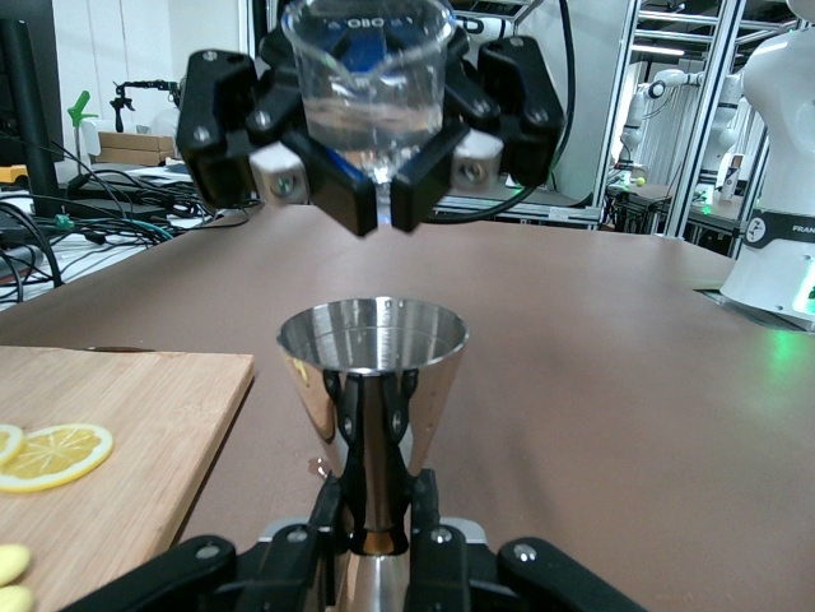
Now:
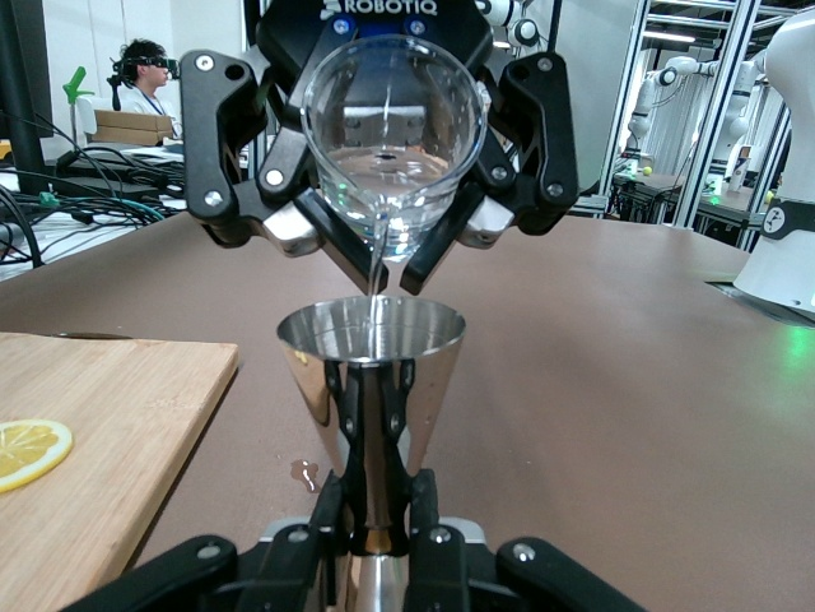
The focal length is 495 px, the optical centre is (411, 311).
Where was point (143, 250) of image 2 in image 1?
[156, 268]
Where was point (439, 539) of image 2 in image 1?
on the gripper
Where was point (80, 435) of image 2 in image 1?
[119, 437]
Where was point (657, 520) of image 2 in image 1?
[642, 506]
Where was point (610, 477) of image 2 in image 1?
[600, 469]
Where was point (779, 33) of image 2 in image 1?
[754, 55]
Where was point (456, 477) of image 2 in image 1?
[459, 471]
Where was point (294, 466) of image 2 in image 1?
[311, 463]
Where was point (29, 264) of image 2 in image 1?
[50, 284]
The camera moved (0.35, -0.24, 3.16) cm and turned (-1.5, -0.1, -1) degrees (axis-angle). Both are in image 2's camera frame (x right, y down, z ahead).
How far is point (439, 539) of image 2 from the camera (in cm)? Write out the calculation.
Same point in image 1: it moves with the camera, so can't triangulate
Depth by eye ≈ 11.5 cm
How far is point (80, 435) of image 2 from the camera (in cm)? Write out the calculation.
Same point in image 1: (119, 437)
Lens distortion: small
Corrected for the turn = (119, 437) rotated by (1.5, 0.1, 1) degrees = (120, 418)
Shift in x = 120 - 80 = 40 px
Pixels from centre = 120 - 411 = -291 px
Depth = (focal length · move right - pixels from centre · move ahead) / shift = (495 · 0.35 - (-291) · 3.16) / 40 = (173.25 - (-919.56)) / 40 = 1092.81 / 40 = 27.3 cm
